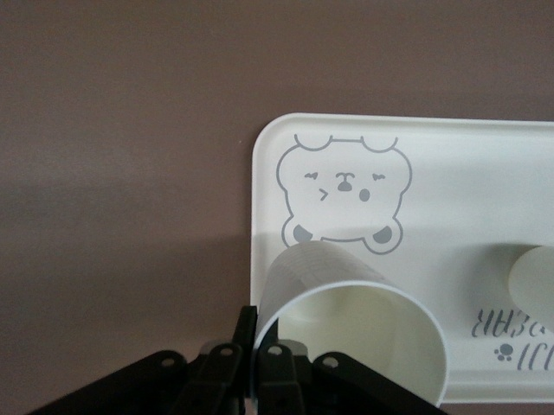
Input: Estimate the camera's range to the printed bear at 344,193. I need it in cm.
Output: About 25.6 cm.
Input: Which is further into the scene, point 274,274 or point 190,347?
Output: Point 190,347.
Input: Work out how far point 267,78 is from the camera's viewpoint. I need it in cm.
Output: About 24.9 cm.
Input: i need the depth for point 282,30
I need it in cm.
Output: About 24.6 cm.
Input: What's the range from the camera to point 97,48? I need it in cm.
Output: About 24.1 cm.
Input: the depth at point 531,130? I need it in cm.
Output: About 25.6 cm.
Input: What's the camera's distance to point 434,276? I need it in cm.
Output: About 26.6 cm.
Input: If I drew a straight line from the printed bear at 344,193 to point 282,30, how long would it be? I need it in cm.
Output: About 12.9 cm.
